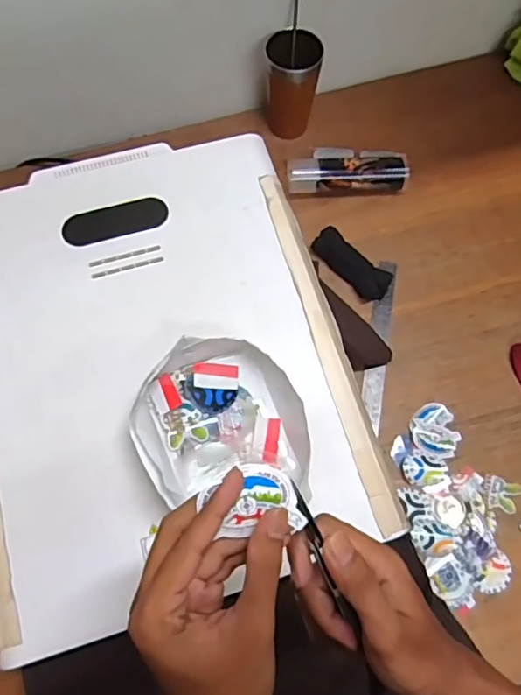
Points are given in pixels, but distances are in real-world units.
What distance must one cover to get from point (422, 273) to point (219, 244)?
1.137 feet

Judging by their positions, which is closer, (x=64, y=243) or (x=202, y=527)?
(x=202, y=527)

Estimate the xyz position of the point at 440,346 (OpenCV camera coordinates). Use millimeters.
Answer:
(258, -2, 792)

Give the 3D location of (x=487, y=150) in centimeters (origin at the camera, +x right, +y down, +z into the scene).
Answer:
(37.9, -32.9, 92.3)

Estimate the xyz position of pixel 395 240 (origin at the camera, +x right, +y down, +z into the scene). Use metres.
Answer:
(0.206, -0.163, 0.842)

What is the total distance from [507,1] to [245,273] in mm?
679

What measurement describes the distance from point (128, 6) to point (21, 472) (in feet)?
2.113

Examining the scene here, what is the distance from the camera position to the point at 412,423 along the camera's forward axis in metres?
0.747

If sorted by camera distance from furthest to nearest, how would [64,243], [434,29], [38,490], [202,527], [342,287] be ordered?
[434,29] > [342,287] > [64,243] > [38,490] > [202,527]

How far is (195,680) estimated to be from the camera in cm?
28.3

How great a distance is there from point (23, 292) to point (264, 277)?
0.268 m

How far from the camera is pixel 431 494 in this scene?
2.346ft

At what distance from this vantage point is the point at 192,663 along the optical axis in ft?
0.930

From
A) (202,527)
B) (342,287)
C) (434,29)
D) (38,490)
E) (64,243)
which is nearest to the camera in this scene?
(202,527)

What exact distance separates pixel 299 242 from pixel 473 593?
0.478m

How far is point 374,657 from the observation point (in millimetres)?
320

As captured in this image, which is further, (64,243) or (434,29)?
(434,29)

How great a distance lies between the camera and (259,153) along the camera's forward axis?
0.681 metres

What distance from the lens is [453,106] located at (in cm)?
95.5

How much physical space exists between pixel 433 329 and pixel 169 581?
23.74 inches

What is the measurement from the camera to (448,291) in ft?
2.680

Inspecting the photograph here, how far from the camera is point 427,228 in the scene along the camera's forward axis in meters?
0.850

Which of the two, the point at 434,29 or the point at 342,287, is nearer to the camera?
the point at 342,287
